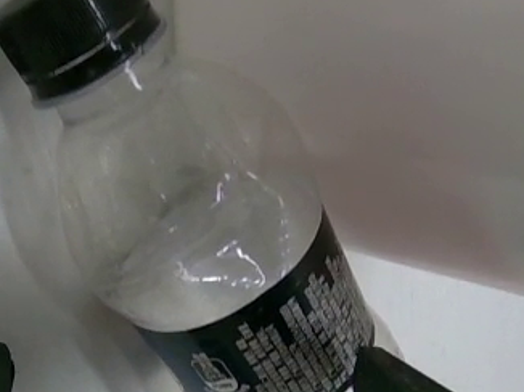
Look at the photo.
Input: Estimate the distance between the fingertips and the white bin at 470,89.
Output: 84 mm
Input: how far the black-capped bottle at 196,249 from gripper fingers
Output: 34 mm
